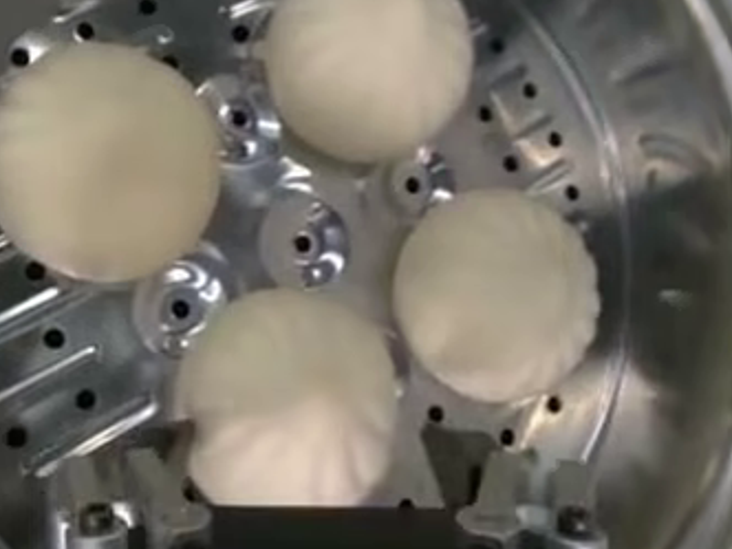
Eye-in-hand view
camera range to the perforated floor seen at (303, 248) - 0.27 meters
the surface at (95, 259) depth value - 0.22 meters
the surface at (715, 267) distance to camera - 0.28 meters
